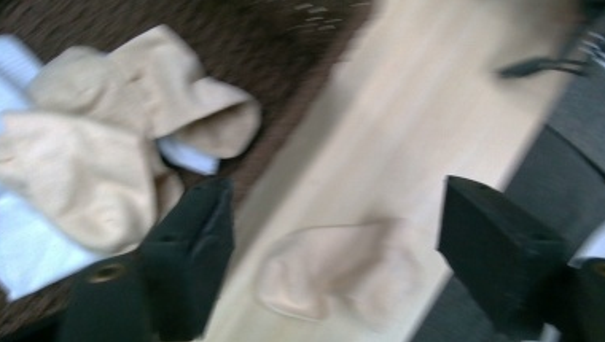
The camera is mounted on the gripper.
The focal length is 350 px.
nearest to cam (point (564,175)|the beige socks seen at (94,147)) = beige socks seen at (94,147)
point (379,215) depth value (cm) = 31.1
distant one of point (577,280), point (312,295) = point (312,295)
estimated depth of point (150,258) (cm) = 6.6
